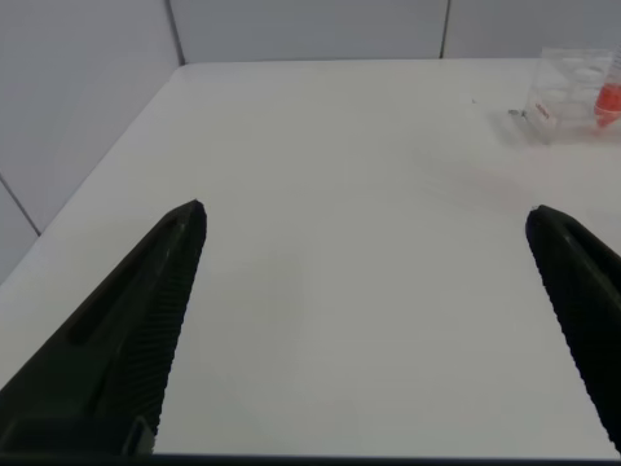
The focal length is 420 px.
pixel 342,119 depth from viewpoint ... 19 in
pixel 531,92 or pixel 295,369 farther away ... pixel 531,92
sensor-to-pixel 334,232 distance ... 13 in
